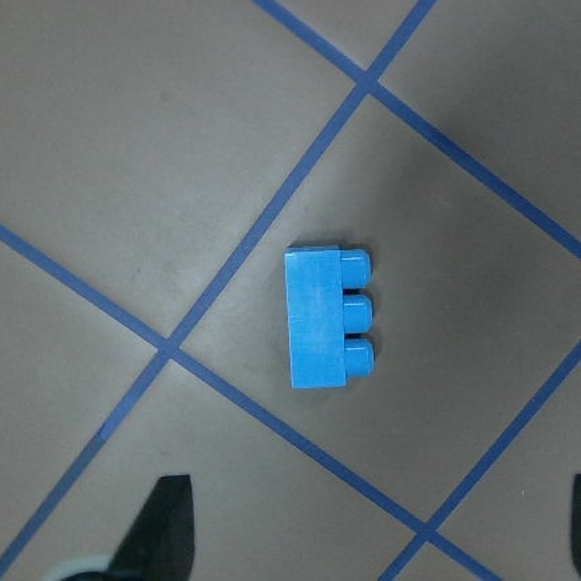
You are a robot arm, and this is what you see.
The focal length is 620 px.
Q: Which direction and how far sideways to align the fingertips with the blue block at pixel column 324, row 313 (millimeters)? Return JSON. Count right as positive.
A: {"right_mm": -24}
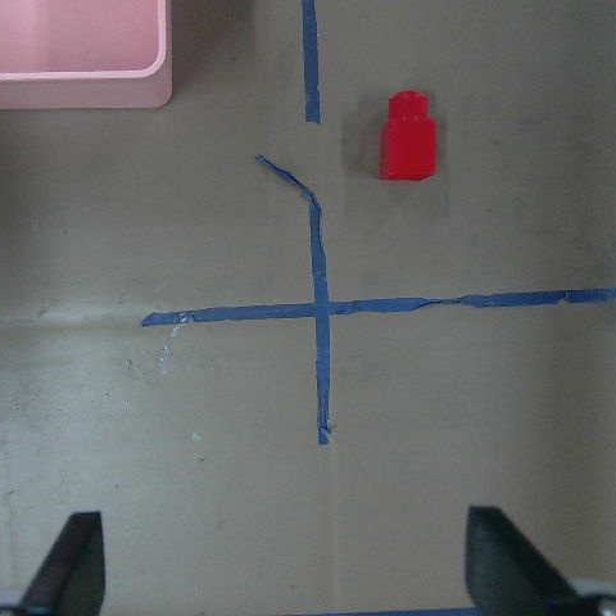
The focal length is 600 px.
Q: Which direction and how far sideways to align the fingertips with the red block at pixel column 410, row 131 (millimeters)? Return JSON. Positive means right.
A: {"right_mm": 102}
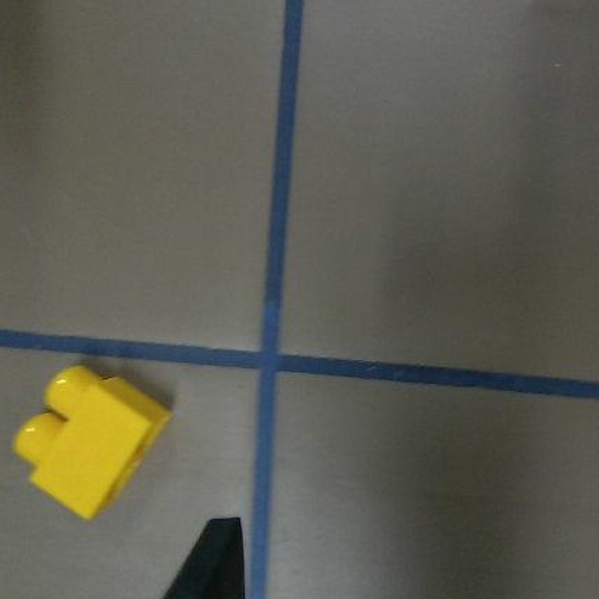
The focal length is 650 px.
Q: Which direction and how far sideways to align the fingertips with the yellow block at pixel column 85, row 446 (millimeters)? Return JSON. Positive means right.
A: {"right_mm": -175}
